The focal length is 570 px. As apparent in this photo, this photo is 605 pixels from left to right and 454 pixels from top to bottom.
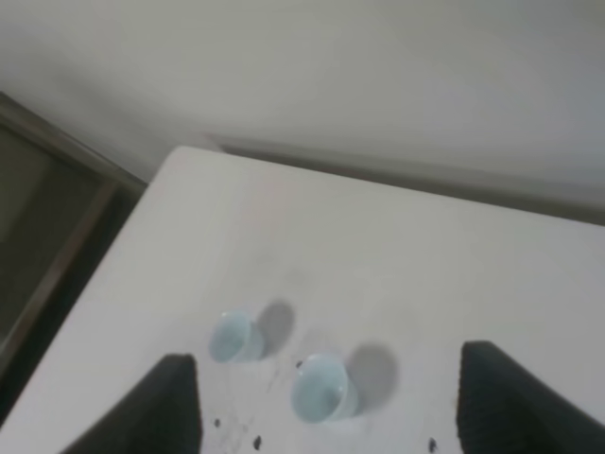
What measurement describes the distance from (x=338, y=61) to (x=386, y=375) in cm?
26.4

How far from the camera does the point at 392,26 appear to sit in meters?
0.410

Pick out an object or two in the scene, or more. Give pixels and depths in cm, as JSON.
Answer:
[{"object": "dark floor", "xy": [37, 246], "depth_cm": 146.9}]

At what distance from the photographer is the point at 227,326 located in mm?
562

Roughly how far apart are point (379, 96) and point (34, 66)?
589mm

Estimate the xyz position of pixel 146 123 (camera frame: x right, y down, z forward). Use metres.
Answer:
(-0.232, -0.155, 0.854)

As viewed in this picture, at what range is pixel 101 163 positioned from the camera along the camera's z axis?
49.64 inches

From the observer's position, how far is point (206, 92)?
657mm

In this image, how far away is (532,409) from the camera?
98mm

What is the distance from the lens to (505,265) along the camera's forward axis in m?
0.456

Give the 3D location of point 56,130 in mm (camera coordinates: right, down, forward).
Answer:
(-497, -197, 1164)

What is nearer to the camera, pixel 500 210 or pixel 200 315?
pixel 500 210

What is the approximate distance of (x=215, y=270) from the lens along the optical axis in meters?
0.681

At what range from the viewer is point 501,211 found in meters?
0.480

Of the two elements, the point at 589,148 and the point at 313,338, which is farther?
the point at 313,338

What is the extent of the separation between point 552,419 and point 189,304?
2.007ft

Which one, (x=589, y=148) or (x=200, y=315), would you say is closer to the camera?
(x=589, y=148)

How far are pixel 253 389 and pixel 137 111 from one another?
457 mm
